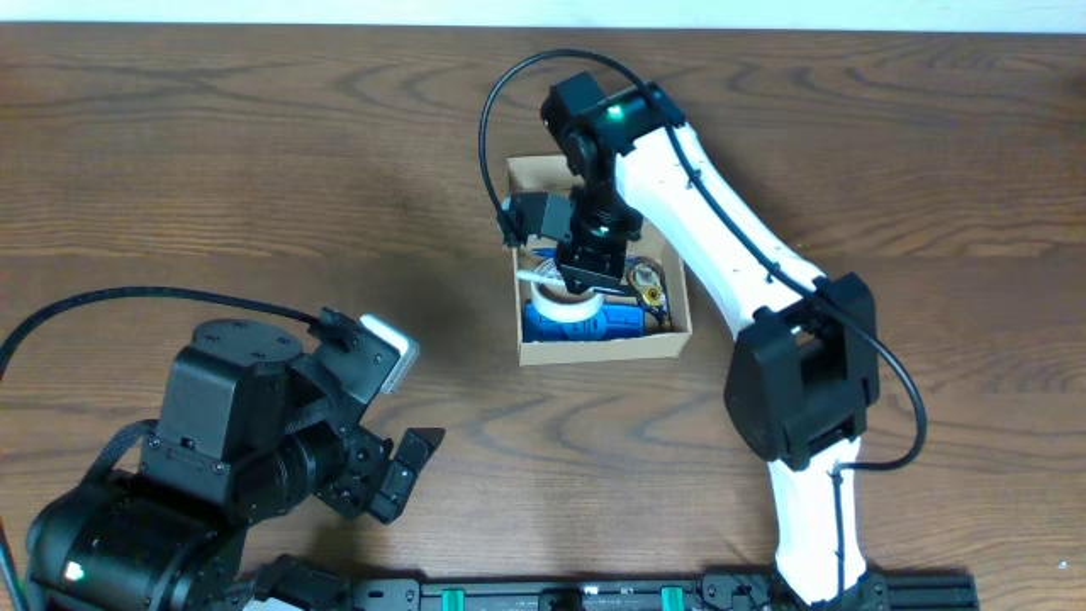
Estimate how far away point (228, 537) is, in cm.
39.3
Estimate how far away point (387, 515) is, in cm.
53.7
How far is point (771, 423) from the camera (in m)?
0.519
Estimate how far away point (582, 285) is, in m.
0.837
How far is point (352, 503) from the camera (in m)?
0.522
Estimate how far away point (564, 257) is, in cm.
74.9
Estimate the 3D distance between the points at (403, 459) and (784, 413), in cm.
26.0
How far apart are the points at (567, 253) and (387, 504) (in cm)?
31.5
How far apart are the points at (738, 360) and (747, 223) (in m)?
0.099
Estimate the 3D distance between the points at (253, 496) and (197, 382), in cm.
8.7
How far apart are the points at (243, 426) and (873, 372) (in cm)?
40.6
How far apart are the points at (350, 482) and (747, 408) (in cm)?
27.8
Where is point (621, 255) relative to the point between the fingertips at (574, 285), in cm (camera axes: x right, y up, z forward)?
4.3, 2.8, -9.0
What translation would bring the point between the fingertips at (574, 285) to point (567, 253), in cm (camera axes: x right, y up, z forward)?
-1.1, 2.9, -10.2
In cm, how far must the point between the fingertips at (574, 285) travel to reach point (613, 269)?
10.7
